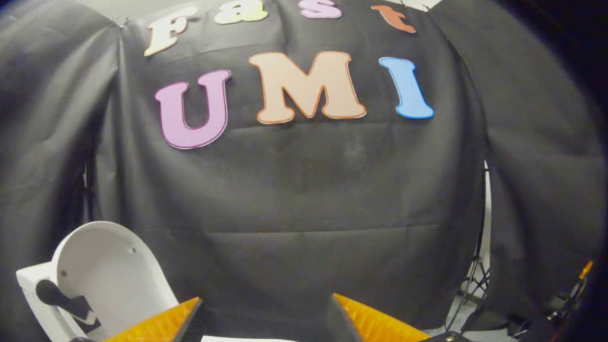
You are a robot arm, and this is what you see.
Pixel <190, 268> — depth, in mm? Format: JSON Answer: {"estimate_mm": 718}
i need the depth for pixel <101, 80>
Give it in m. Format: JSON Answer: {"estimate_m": 0.673}
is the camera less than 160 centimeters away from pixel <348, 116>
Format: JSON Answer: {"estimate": true}
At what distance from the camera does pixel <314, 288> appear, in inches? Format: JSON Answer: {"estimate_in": 27.4}
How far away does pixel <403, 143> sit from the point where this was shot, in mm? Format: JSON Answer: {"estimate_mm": 768}
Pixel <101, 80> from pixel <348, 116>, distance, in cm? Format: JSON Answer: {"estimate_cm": 101.8}
